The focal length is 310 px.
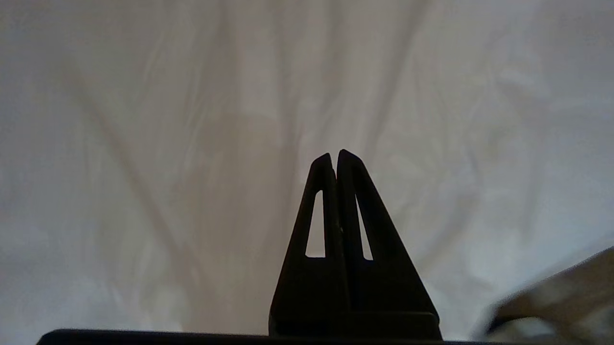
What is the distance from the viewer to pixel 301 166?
296 millimetres

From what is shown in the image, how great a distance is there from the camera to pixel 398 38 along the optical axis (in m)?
0.34

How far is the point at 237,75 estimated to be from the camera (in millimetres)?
342

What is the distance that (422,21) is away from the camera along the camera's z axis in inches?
13.48

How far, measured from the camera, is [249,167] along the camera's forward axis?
31.1cm

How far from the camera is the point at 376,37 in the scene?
1.121 ft
